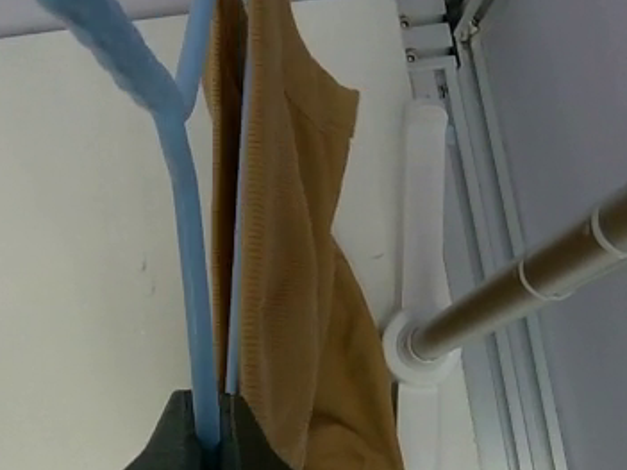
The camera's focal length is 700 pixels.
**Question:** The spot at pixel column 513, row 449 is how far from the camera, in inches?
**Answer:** 21

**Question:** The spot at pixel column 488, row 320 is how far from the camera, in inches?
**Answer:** 13

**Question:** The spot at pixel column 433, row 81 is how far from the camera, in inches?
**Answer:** 24

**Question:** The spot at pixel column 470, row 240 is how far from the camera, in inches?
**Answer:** 23

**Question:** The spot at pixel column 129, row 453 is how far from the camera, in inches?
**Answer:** 19

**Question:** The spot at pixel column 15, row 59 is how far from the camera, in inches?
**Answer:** 22

